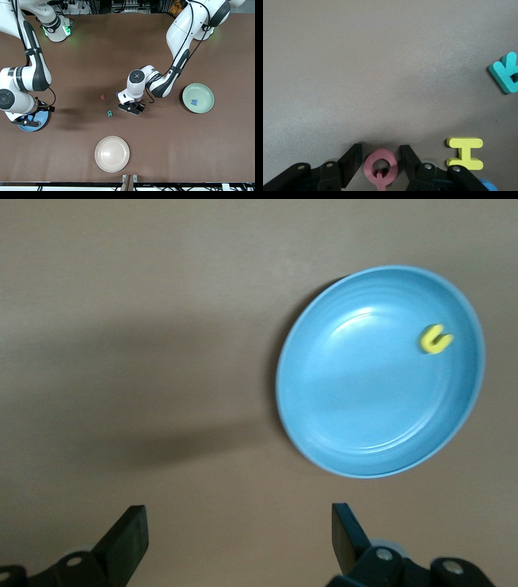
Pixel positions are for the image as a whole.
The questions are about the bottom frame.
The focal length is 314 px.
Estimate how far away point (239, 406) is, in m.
0.298
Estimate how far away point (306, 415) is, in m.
0.302
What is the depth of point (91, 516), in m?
0.309
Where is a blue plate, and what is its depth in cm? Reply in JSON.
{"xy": [364, 410], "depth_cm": 31.2}
